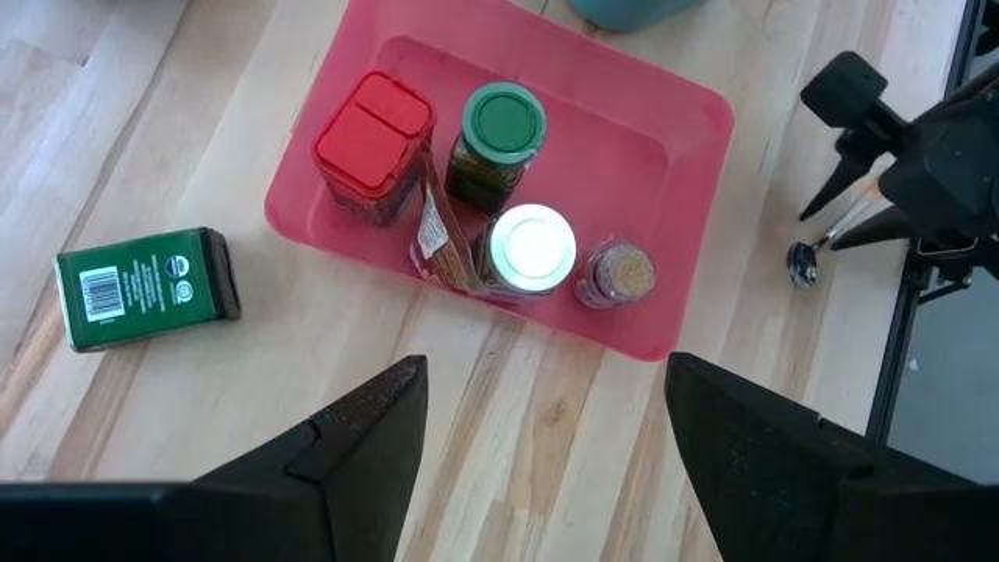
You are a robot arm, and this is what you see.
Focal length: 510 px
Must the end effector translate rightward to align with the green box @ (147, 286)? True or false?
false
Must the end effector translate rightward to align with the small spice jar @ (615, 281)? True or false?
true
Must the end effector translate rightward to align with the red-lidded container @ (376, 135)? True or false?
false
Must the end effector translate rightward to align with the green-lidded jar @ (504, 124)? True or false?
false
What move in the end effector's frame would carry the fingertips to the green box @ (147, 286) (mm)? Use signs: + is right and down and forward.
[-217, 44, 175]
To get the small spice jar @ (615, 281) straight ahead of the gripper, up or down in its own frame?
down
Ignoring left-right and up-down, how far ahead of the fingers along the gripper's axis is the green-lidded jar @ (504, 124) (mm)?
175
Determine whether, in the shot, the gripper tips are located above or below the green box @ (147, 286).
below
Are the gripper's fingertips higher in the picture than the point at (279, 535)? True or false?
true
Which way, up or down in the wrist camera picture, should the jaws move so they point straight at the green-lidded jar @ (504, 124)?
up
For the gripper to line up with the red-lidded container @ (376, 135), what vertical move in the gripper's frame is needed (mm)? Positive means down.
-39
